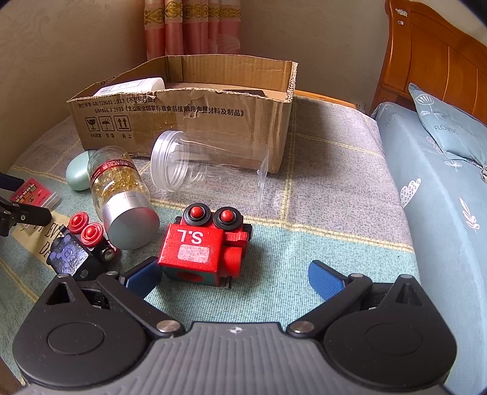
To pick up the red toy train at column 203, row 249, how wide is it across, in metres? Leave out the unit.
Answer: 0.050
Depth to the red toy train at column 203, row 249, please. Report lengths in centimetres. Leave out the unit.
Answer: 13.0
